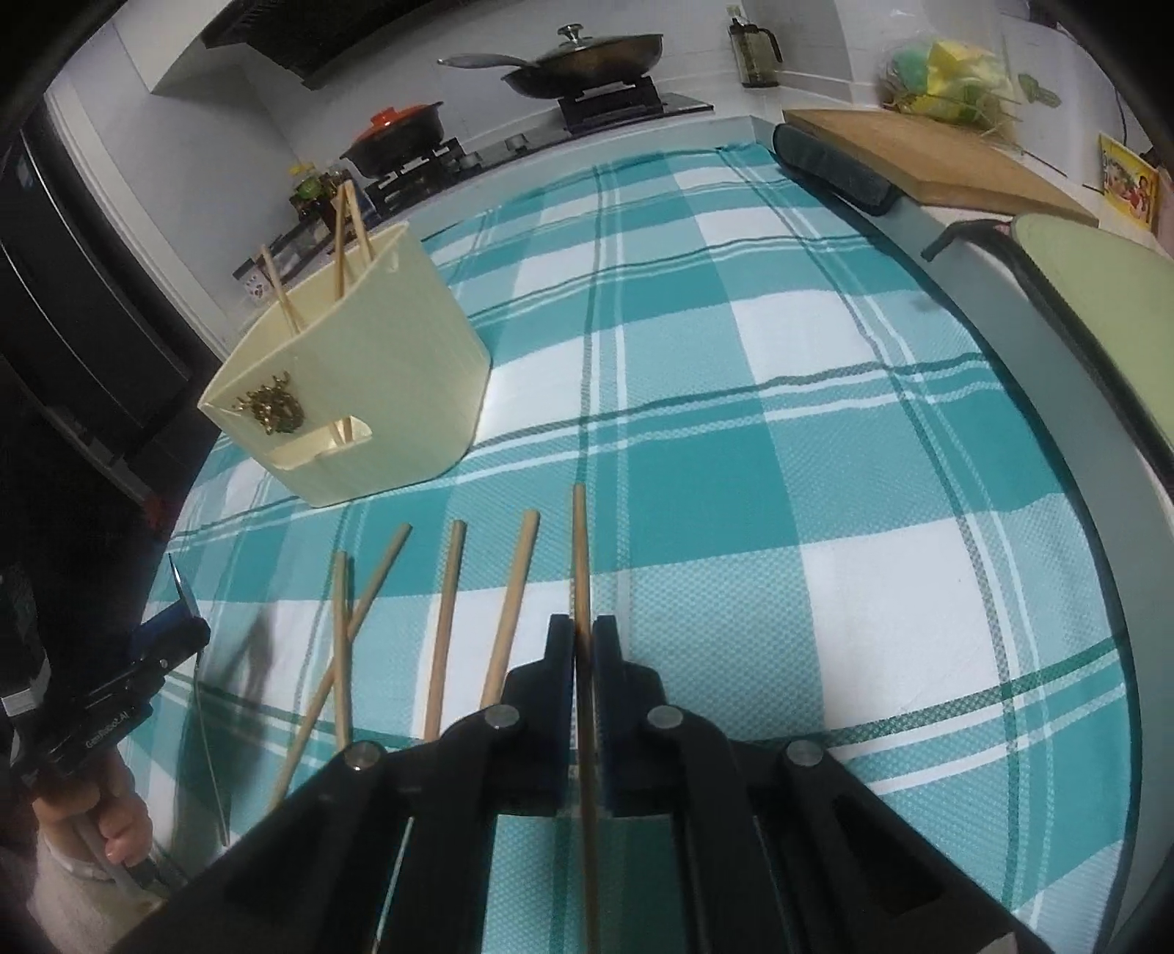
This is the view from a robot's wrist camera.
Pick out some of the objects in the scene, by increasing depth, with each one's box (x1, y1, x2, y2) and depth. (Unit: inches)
1. teal plaid tablecloth: [126, 145, 1131, 954]; 6.8 in
2. cream plastic basket: [199, 223, 490, 507]; 8.3 in

